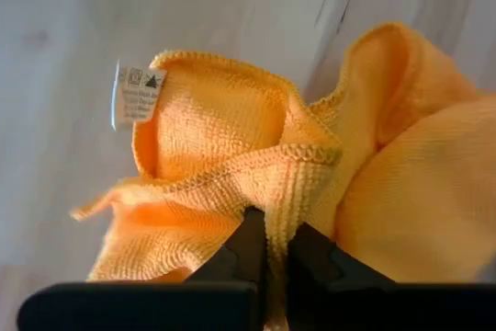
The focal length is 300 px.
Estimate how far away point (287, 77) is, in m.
0.160
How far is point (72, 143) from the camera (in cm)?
16.0
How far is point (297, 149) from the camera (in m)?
0.093
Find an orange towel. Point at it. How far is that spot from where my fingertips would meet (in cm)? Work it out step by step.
Where the fingertips would meet: at (270, 220), depth: about 11.0 cm
Orange towel: at (231, 110), depth: about 12.0 cm
Ahead = object depth - fingertip depth = 12.0 - 11.0 = 1.0 cm
Right of the fingertips: about -1.5 cm
Down from the fingertips: about -4.2 cm
Total distance = sqrt(ahead^2 + right^2 + down^2) = sqrt(1.0^2 + (-1.5)^2 + (-4.2)^2) = 4.6 cm
